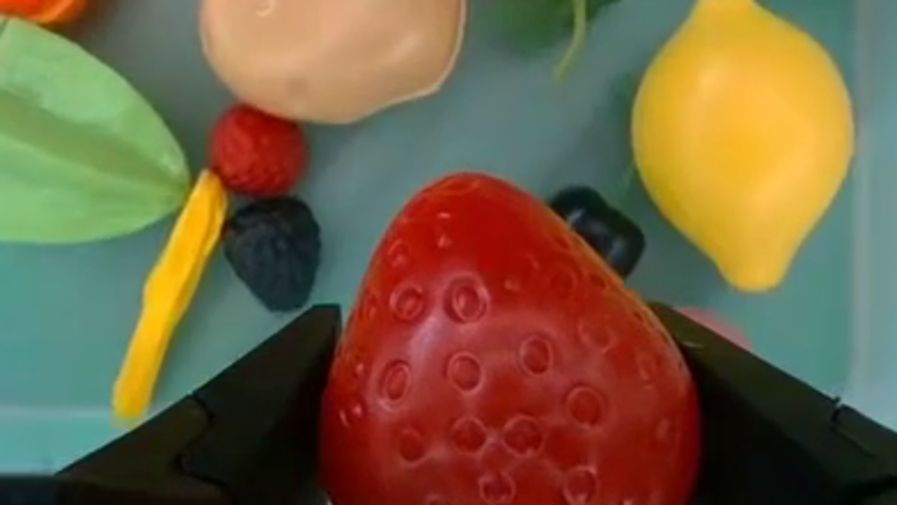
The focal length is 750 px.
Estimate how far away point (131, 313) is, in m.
0.19
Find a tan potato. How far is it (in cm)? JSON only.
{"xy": [331, 17], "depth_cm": 15.2}
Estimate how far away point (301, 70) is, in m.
0.15
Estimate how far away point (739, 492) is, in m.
0.07
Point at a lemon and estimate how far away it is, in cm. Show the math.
Pixel: (737, 134)
Edge pixels: (676, 228), (808, 38)
Size in pixels = √((808 - 676)² + (228 - 38)²) = 231 px
Actual size ≈ 4.7 cm
Depth = focal length × actual size / size in pixels = 750 × 4.7 / 231 = 15.3 cm
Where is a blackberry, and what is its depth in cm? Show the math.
Pixel: (271, 249)
Edge pixels: (271, 198), (271, 311)
Size in pixels = 311 - 198 = 113 px
Actual size ≈ 2.7 cm
Depth = focal length × actual size / size in pixels = 750 × 2.7 / 113 = 17.9 cm
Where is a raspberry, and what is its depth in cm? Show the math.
Pixel: (258, 150)
Edge pixels: (209, 138), (304, 172)
Size in pixels = √((304 - 209)² + (172 - 138)²) = 101 px
Actual size ≈ 2.3 cm
Depth = focal length × actual size / size in pixels = 750 × 2.3 / 101 = 17.1 cm
